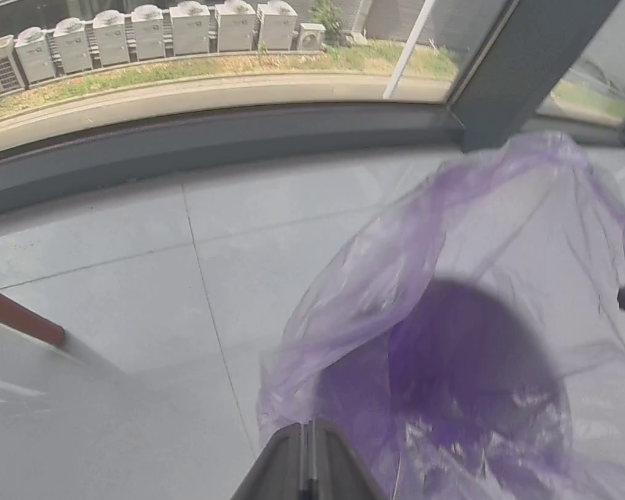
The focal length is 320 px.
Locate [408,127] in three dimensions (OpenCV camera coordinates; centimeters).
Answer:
(19.8, -25.2, 62.3)

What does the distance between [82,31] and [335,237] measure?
0.482 metres

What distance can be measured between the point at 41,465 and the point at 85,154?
1.432 feet

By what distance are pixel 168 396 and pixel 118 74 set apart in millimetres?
459

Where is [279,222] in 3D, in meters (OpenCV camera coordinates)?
(-0.051, -0.043, 0.494)

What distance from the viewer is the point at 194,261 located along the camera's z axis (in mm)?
429

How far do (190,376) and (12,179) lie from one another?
0.407 meters

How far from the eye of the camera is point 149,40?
0.375 m

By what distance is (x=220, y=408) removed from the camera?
34.7 cm

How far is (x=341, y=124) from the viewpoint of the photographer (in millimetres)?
571

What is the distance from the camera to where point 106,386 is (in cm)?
32.2

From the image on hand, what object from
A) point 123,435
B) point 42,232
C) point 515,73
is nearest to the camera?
point 123,435

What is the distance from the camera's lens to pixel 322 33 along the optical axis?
0.475 m

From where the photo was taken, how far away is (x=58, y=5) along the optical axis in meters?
0.280

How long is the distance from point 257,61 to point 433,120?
1.329 feet

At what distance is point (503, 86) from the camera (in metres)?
0.566

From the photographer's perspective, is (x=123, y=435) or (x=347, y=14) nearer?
(x=123, y=435)

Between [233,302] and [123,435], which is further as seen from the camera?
[233,302]

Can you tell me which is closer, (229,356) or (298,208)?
(229,356)

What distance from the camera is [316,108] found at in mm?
578

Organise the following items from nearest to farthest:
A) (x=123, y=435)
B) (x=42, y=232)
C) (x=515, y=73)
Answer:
(x=123, y=435) → (x=42, y=232) → (x=515, y=73)

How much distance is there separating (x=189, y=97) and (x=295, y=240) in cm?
29.8

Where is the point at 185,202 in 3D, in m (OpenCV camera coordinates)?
(-0.195, -0.074, 0.471)
